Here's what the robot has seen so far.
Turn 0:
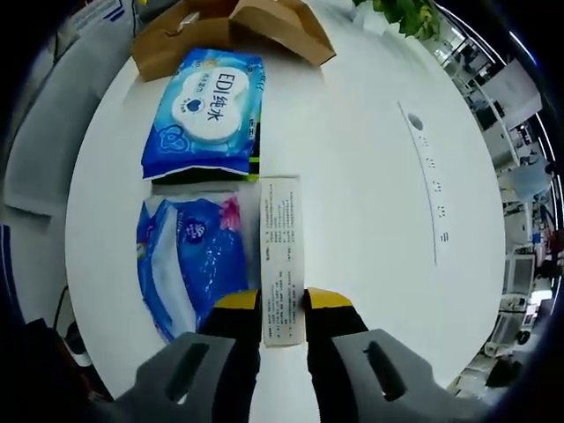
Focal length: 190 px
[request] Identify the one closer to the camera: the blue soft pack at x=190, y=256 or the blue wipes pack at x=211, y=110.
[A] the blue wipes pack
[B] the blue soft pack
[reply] B
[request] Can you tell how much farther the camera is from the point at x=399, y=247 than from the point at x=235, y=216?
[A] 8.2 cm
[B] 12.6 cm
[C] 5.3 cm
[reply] C
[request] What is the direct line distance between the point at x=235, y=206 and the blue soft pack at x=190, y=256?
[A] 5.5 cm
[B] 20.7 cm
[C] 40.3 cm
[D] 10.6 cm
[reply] A
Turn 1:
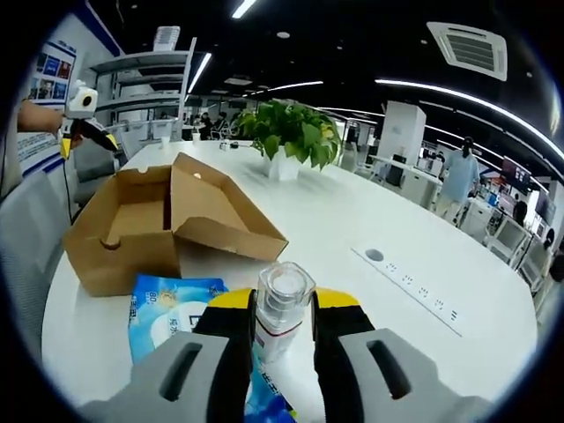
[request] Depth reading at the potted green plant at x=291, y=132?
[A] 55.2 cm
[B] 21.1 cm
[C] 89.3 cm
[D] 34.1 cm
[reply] A
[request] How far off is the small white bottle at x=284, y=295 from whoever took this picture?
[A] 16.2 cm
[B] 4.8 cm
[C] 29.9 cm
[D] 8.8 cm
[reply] D
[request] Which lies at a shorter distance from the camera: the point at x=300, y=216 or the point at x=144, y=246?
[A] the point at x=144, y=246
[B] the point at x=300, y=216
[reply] A
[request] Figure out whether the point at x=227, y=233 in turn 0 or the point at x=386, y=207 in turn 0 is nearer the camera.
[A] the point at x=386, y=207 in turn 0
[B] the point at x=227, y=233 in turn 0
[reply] B
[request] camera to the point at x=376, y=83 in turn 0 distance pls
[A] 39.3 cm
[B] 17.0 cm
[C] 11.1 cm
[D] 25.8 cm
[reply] D
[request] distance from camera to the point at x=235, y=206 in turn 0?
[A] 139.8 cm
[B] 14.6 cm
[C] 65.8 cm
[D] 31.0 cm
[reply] B
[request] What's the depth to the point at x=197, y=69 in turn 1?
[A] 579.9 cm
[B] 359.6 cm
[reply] B
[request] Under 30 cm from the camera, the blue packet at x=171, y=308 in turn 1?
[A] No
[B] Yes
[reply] B
